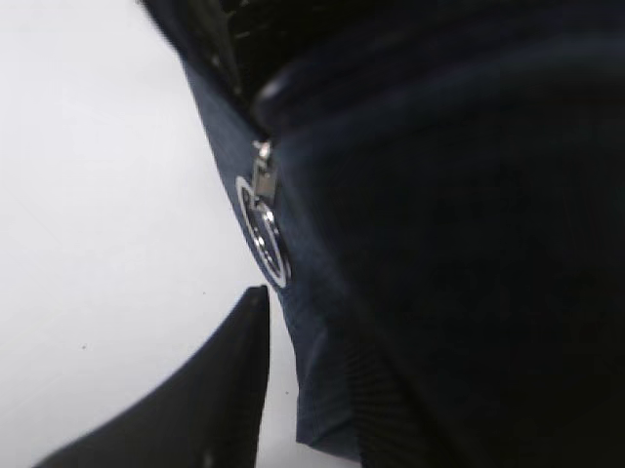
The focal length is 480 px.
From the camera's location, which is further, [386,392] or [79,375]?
[79,375]

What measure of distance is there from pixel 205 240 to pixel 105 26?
0.398 feet

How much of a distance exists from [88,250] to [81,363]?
4.3 cm

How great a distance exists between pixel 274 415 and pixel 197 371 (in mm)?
108

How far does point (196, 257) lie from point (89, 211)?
0.158ft

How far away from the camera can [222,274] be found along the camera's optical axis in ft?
0.613

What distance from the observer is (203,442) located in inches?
2.37

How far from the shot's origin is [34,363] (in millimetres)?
172

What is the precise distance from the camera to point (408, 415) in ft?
0.219

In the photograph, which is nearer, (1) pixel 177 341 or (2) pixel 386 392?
(2) pixel 386 392

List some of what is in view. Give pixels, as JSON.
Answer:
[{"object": "fabric", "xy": [332, 391]}]

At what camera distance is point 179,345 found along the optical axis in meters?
0.177

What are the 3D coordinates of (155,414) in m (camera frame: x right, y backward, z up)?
(-0.022, -0.067, -0.028)

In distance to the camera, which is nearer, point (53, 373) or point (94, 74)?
point (53, 373)

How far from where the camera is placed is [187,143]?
0.208m

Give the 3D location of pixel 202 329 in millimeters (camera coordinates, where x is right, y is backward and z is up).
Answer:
(-42, -179, -42)

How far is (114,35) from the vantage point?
229 millimetres

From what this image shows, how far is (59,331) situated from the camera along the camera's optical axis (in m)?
0.176
